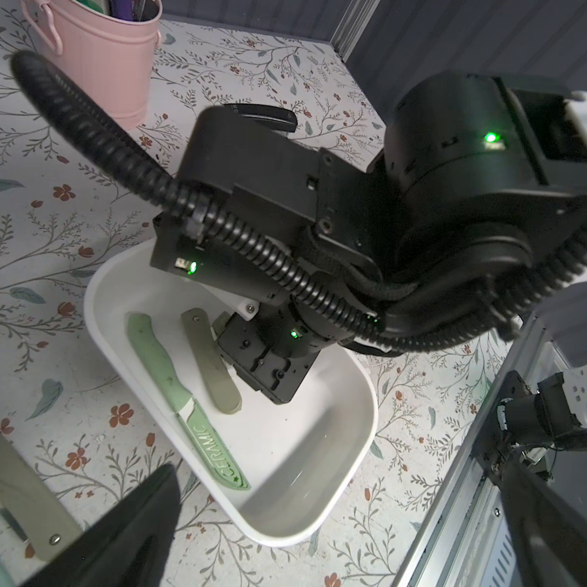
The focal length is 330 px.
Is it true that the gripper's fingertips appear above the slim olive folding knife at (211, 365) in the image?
No.
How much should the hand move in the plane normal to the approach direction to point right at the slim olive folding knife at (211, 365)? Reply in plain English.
To line the gripper up with the slim olive folding knife at (211, 365) in its own frame, it should move 120 mm to the left and 109 mm down.
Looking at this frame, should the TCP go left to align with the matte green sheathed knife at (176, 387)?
yes
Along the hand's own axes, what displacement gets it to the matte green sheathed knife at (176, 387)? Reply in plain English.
Measured from the fingertips in the gripper's frame, the matte green sheathed knife at (176, 387) lies 140 mm to the left, 108 mm down and 157 mm forward.
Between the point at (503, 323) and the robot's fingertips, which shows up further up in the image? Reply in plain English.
The point at (503, 323) is further up in the image.
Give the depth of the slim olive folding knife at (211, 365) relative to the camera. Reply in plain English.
310 mm.
